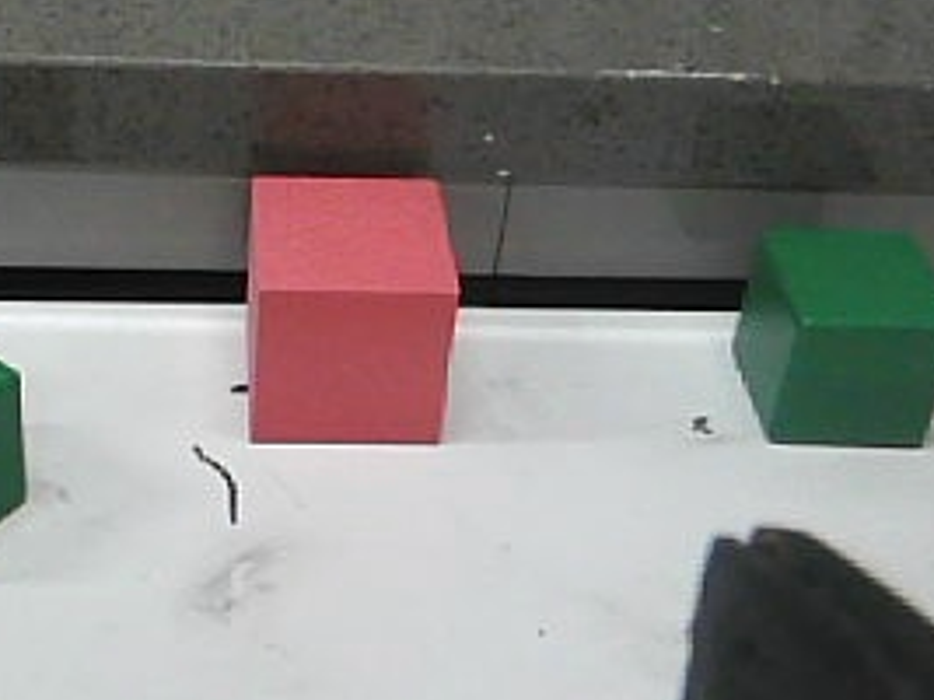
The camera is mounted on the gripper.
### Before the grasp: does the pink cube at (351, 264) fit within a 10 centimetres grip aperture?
yes

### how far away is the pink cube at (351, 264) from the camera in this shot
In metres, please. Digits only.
0.505

